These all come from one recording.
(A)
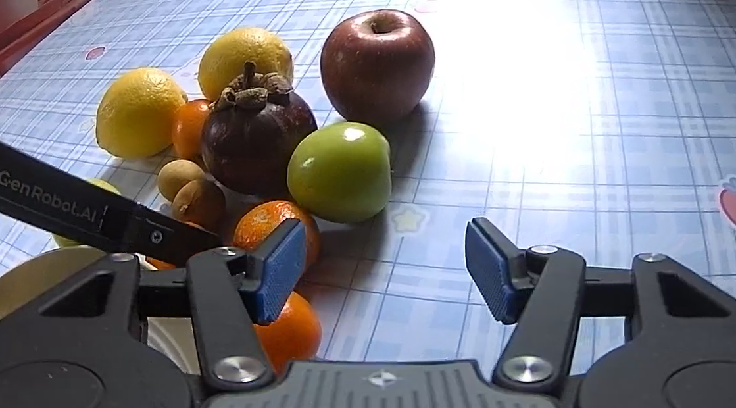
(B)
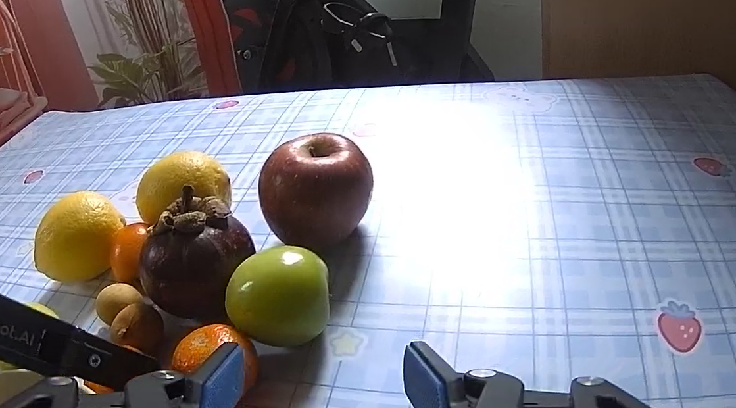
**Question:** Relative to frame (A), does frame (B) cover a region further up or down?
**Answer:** up

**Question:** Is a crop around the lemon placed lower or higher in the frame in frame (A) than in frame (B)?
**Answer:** higher

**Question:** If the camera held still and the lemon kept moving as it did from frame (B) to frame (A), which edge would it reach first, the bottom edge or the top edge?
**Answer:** the top edge

